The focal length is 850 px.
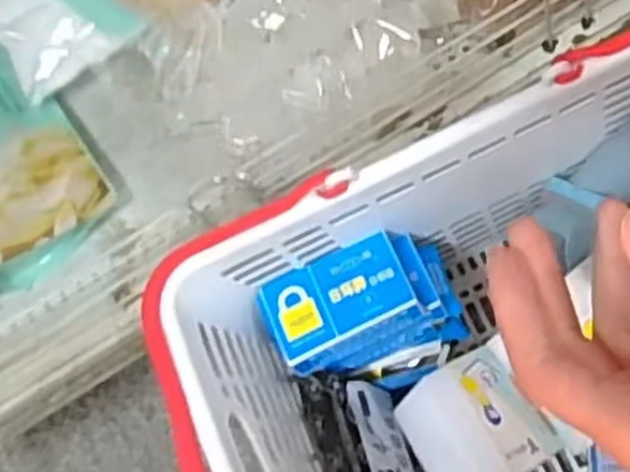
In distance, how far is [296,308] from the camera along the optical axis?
1.982 ft

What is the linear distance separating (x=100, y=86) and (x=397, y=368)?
29.5cm

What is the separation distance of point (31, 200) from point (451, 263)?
319 millimetres

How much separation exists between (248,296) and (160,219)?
0.266 feet

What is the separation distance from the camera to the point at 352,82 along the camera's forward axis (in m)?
0.564

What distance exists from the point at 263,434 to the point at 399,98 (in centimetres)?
23.8

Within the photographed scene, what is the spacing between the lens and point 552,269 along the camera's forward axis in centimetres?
30.6

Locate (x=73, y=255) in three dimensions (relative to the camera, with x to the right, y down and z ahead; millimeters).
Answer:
(-155, 15, 647)

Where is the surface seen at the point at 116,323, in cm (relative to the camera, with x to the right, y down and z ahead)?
(-12.4, 6.0, 62.3)

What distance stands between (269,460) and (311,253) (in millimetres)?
140

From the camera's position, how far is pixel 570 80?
0.518m

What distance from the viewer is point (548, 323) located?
292mm

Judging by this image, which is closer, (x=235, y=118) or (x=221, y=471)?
(x=221, y=471)

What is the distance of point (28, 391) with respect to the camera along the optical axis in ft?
2.061

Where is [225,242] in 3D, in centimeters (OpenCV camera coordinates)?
(-4.9, 0.5, 55.4)

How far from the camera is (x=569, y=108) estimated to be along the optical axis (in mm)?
546

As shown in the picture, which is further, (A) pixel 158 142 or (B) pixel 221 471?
(A) pixel 158 142

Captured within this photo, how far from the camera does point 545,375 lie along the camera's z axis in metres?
0.269

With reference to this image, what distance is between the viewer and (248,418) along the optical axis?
570 mm

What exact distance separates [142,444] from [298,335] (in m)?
0.260
